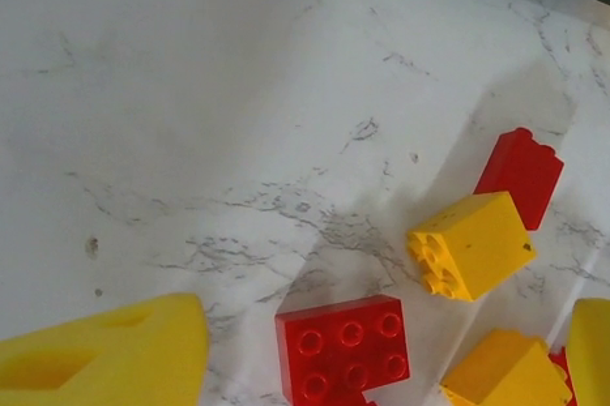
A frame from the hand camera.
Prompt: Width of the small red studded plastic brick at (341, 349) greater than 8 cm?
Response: nope

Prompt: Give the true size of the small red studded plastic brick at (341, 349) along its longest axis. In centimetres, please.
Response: 5 cm

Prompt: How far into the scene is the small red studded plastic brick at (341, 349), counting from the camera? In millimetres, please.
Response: 192 mm

